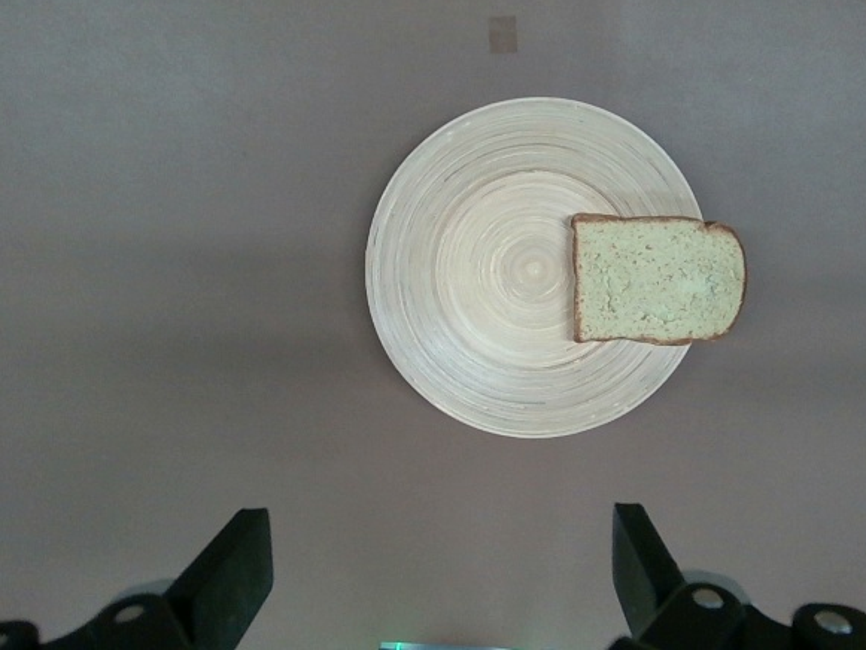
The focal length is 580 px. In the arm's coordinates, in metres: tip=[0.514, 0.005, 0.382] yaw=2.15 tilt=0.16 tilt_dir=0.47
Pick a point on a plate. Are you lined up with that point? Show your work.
Plate: at (468, 273)
Where the gripper would land: (477, 263)
Offset right in the image: about -0.008 m
Offset up in the image: about -0.009 m
Image right, in the arm's axes = (cos(yaw), sin(yaw)) = (cos(2.15), sin(2.15)) = (-0.547, 0.837)
Image up, in the arm's axes = (-sin(yaw), cos(yaw)) = (-0.837, -0.547)
Move = offset right * image right + offset up * image up = -0.008 * (-0.547, 0.837) + (-0.009) * (-0.837, -0.547) = (0.012, -0.002) m
Target = tip + move = (0.514, 0.005) + (0.012, -0.002) = (0.526, 0.003) m
Distance to move = sqrt(0.012^2 + (-0.002)^2) = 0.012 m
Lined up (within 0.02 m)? 0.012 < 0.02, so yes
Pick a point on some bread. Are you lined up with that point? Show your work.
Bread: at (661, 281)
Where the gripper would land: (477, 263)
Offset right in the image: about 0.157 m
Offset up in the image: about -0.009 m
Image right, in the arm's axes = (cos(yaw), sin(yaw)) = (cos(2.15), sin(2.15)) = (-0.547, 0.837)
Image up, in the arm's axes = (-sin(yaw), cos(yaw)) = (-0.837, -0.547)
Move = offset right * image right + offset up * image up = 0.157 * (-0.547, 0.837) + (-0.009) * (-0.837, -0.547) = (-0.078, 0.136) m
Target = tip + move = (0.514, 0.005) + (-0.078, 0.136) = (0.436, 0.141) m
Distance to move = sqrt((-0.078)^2 + 0.136^2) = 0.157 m
Lined up (within 0.02 m)? 0.157 >= 0.02, so no
